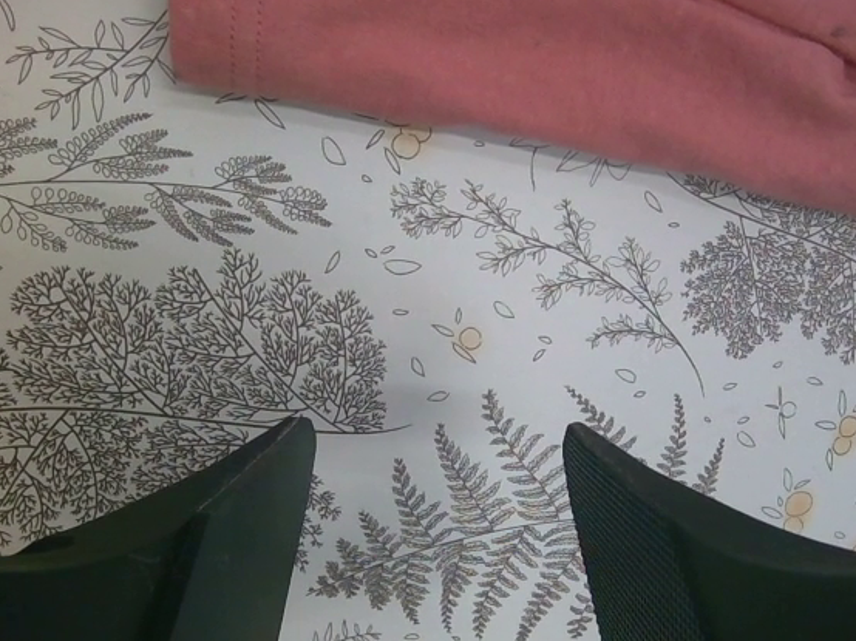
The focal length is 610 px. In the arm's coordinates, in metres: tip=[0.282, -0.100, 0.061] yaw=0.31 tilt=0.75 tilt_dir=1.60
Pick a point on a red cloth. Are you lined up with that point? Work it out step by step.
Red cloth: pixel (788, 93)
Spot straight below the gripper: (397, 395)
Gap right in the picture ≈ 0.115 m
Gap up in the picture ≈ 0.094 m
Picture right, in the arm's axes = (cos(yaw), sin(yaw)) = (cos(0.31), sin(0.31)) = (0.952, 0.305)
Picture up, in the arm's axes = (-sin(yaw), cos(yaw)) = (-0.305, 0.952)
Move = gap right × picture right + gap up × picture up = 0.115 × (0.952, 0.305) + 0.094 × (-0.305, 0.952) = (0.081, 0.125) m
Target = tip + move = (0.282, -0.100) + (0.081, 0.125) = (0.363, 0.025) m
Distance to move = √(0.081² + 0.125²) = 0.149 m
Lined up (within 0.02 m)? 0.149 ≥ 0.02, so no
